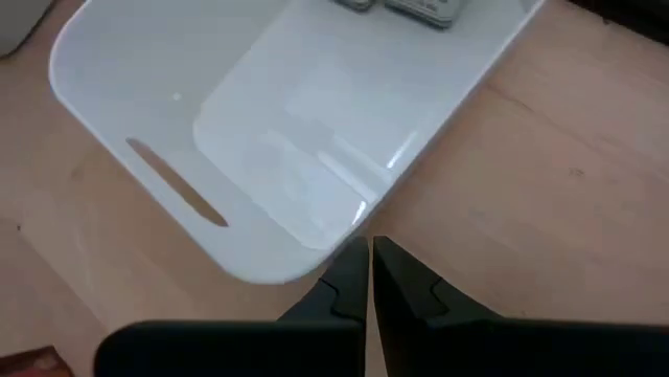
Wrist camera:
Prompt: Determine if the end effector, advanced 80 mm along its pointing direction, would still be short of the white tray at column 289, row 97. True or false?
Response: True.

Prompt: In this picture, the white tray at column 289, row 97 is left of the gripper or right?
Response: Left.

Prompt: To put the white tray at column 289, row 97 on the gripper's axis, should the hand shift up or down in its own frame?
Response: Up.

